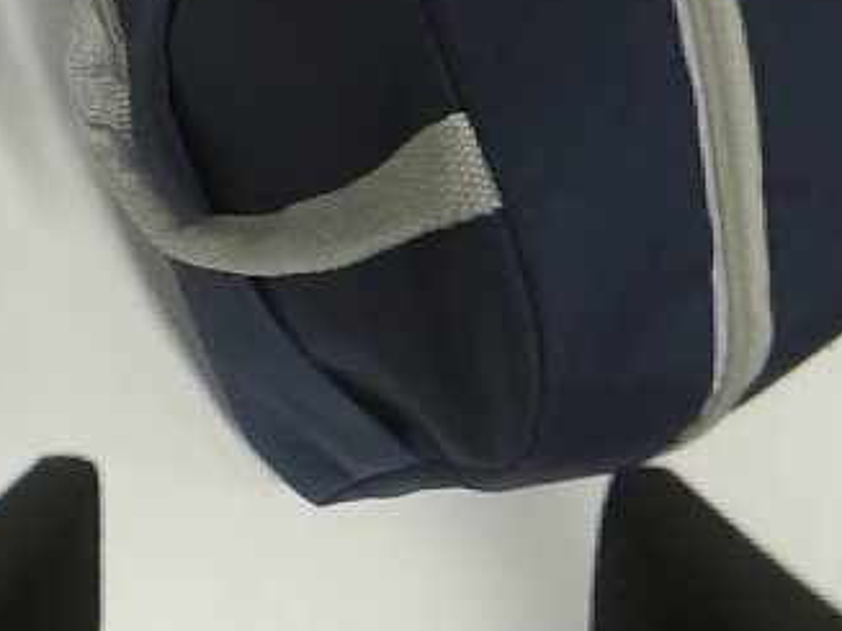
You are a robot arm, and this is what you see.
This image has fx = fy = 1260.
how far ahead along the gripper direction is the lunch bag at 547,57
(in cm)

Around 14.3 cm forward.

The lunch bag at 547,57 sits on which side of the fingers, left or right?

Easy: right.

